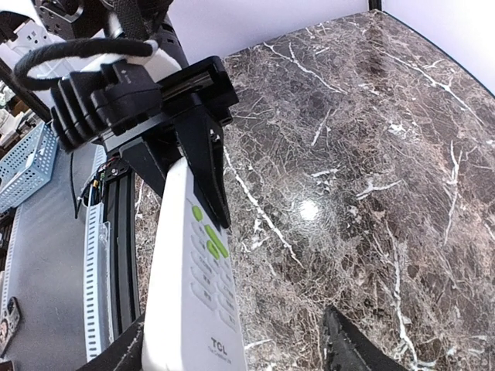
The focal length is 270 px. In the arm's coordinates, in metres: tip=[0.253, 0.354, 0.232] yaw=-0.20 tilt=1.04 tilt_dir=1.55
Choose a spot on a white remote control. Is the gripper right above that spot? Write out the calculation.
White remote control: at (193, 334)
Spot straight below the gripper: (296, 329)
Offset right in the image: about -0.010 m
Offset up in the image: about -0.006 m
Image right, in the arm's axes = (cos(yaw), sin(yaw)) = (cos(-0.20), sin(-0.20)) = (0.980, -0.199)
Image up, in the arm's axes = (-sin(yaw), cos(yaw)) = (0.199, 0.980)
Move = offset right * image right + offset up * image up = -0.010 * (0.980, -0.199) + (-0.006) * (0.199, 0.980) = (-0.011, -0.004) m
New position = tip + move = (0.253, 0.354) + (-0.011, -0.004) = (0.242, 0.350) m
Length of the move = sqrt((-0.011)^2 + (-0.004)^2) = 0.012 m
Lined up (within 0.02 m)? 0.012 < 0.02, so yes
